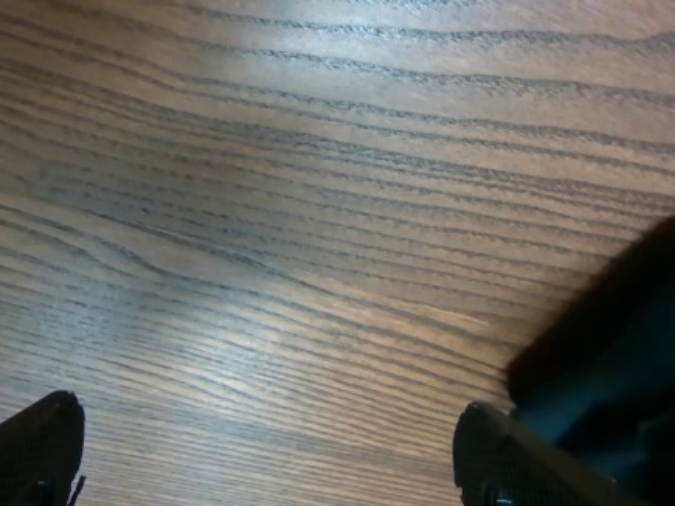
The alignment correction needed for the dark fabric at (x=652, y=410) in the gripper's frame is 14.7 centimetres right and 7.2 centimetres down.
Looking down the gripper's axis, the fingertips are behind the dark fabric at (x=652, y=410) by 7.4 centimetres.
